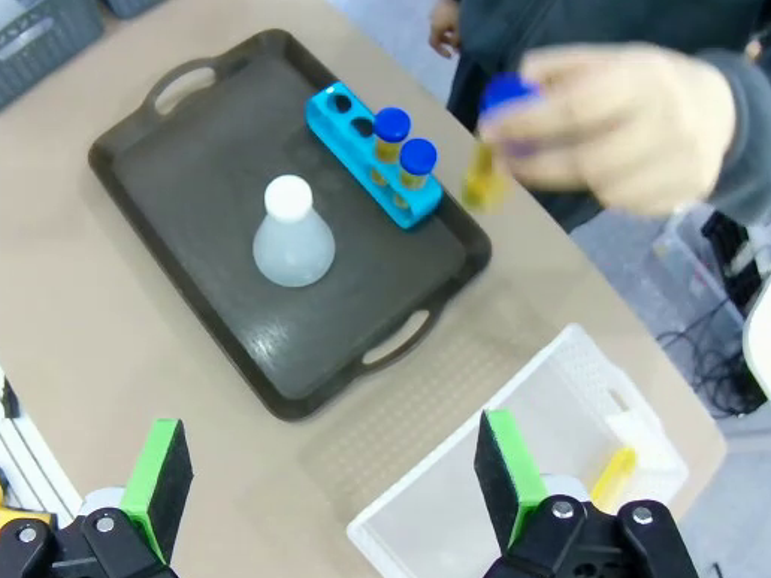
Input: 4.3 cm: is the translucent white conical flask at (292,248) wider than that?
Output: Yes.
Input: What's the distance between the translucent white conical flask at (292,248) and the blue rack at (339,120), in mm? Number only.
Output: 154
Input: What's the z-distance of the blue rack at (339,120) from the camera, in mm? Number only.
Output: 552
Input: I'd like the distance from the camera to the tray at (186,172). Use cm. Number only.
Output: 59.4
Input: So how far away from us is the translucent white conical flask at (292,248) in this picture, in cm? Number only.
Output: 50.0
